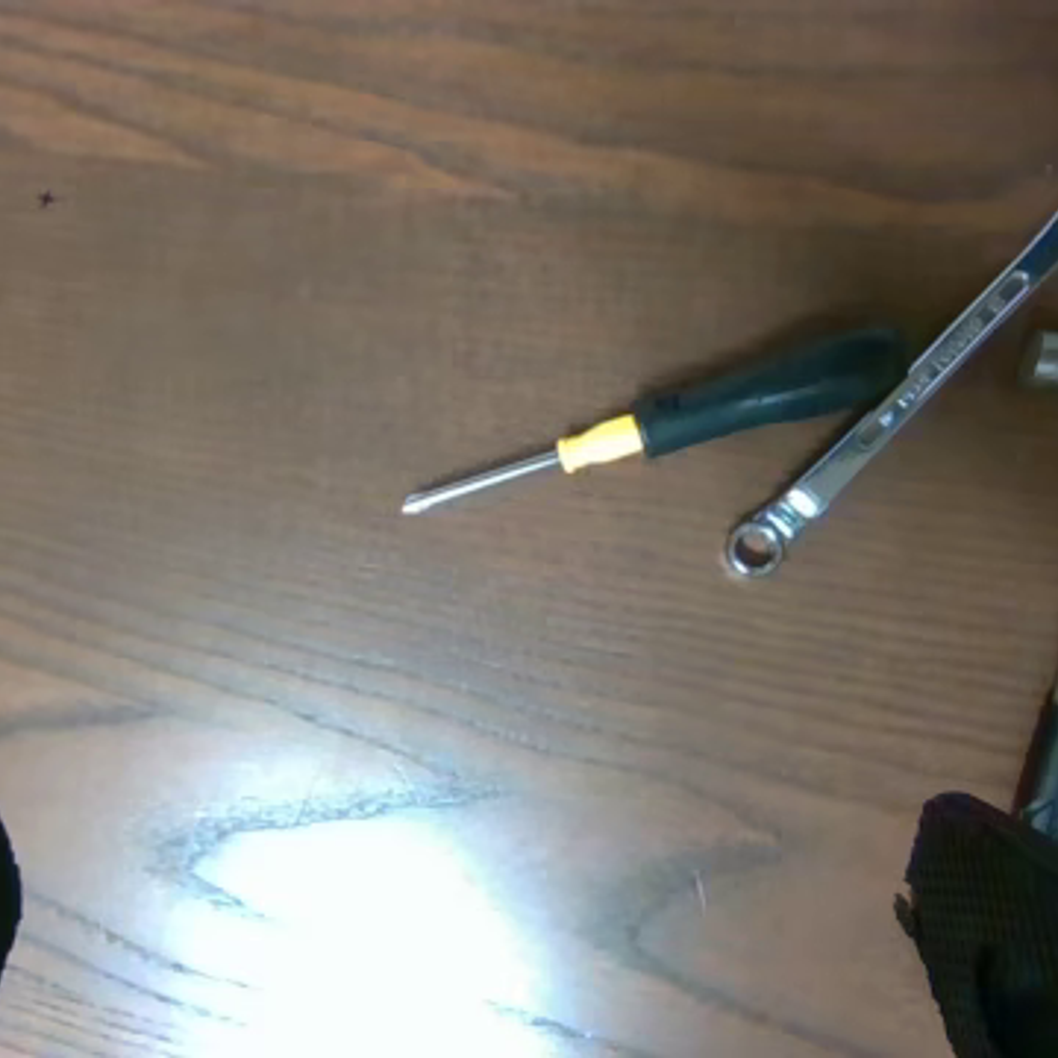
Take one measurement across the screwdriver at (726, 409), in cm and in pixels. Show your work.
Physical size ~ 14.7 cm
Endpoints: (416, 513), (904, 350)
Size in the image = sqrt((904 - 416)**2 + (513 - 350)**2) = 515 px
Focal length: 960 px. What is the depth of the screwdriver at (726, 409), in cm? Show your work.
Distance from the camera = focal length * physical size / size in the image = 960 * 14.7 / 515 = 27.4 cm
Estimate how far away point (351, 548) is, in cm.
30.0
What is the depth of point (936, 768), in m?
0.266
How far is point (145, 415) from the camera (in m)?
0.314
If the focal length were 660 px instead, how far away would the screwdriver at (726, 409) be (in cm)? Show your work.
Distance from the camera = focal length * physical size / size in the image = 660 * 14.7 / 515 = 18.8 cm
